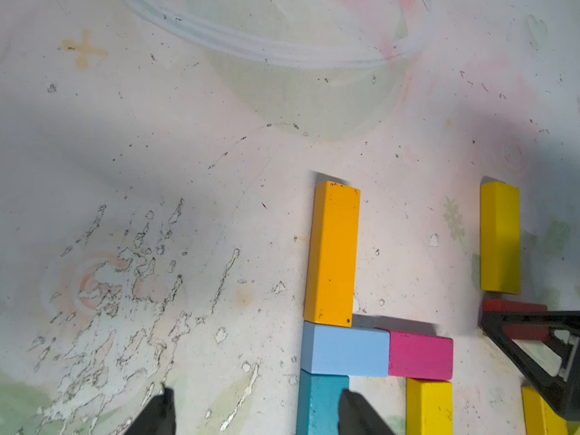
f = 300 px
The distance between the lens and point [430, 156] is 28 centimetres.
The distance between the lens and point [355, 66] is 25 centimetres.
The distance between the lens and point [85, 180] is 16 centimetres.
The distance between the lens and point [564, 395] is 20 centimetres.
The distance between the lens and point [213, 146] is 20 centimetres.
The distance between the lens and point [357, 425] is 8 centimetres.
